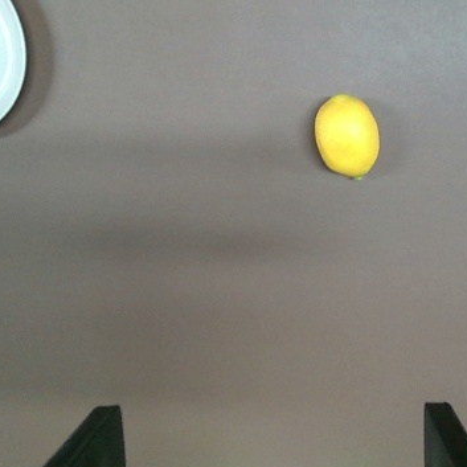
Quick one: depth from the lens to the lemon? It's about 500 mm away.
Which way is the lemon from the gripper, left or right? For the lemon, it's right.
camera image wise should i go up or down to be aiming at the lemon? I'd say up.
